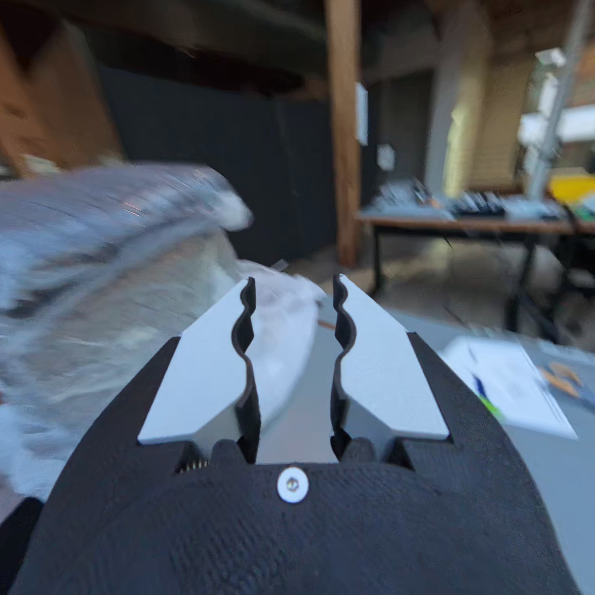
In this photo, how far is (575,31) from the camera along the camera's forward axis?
339.3 centimetres

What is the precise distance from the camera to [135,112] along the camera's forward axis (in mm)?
1778

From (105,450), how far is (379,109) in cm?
519.2

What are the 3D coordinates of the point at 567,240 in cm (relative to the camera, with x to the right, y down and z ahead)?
(163.3, -34.1, 160.1)

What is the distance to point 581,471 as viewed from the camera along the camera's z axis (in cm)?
36.7

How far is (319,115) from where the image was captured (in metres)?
3.253

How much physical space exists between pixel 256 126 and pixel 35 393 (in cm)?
291.9

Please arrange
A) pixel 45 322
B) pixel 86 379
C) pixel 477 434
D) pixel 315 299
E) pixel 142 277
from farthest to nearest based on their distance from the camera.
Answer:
pixel 315 299
pixel 142 277
pixel 86 379
pixel 45 322
pixel 477 434

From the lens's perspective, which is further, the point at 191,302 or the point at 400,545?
the point at 191,302

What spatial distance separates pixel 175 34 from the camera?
111.99 inches

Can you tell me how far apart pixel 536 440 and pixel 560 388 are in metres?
0.149

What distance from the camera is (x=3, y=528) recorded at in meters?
0.532

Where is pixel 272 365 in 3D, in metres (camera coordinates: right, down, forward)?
(-0.056, 0.151, 0.581)

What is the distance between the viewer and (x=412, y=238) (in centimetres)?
380.9

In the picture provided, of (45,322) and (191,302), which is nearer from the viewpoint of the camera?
(45,322)

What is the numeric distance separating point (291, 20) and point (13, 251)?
4.440m

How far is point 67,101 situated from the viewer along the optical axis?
2019 millimetres

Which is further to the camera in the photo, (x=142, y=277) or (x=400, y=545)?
(x=142, y=277)

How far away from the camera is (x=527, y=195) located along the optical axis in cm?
421.1

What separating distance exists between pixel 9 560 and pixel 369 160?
14.763ft

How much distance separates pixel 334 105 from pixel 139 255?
8.923ft

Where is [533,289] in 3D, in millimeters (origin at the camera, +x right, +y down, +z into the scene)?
(1979, -60, 2210)

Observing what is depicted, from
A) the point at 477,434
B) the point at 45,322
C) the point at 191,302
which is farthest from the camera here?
the point at 191,302
